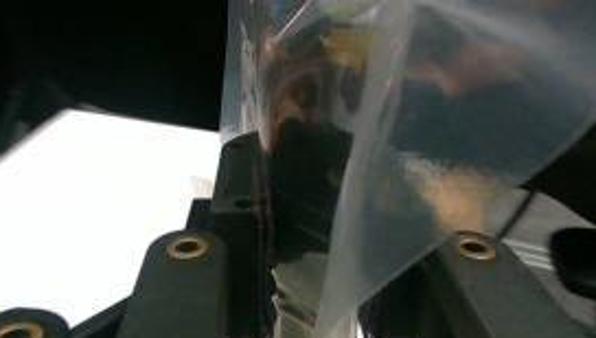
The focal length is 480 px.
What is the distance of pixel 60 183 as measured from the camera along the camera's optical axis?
20.55 inches

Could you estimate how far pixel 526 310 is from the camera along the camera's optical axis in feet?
0.211

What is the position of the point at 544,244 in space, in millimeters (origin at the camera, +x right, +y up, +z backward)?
(737, -227, -1495)

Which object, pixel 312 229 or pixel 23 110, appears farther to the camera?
pixel 23 110

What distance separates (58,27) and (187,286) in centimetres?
132.9

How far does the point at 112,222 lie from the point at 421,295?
44.9cm

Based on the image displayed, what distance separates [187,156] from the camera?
0.592 meters

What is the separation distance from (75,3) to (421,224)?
4.034ft

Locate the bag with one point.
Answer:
(406,60)

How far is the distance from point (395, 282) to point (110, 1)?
110.5 cm

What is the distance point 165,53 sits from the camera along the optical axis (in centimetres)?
97.7

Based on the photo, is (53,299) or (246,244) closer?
(246,244)

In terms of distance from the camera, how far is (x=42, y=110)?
4.945ft

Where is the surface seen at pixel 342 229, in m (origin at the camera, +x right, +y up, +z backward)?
(0.007, -0.010, -0.082)

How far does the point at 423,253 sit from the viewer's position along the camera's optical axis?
7.6 centimetres

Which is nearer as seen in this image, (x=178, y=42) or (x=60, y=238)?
(x=60, y=238)

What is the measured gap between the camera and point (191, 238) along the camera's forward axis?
75mm

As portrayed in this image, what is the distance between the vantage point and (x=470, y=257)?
0.245ft
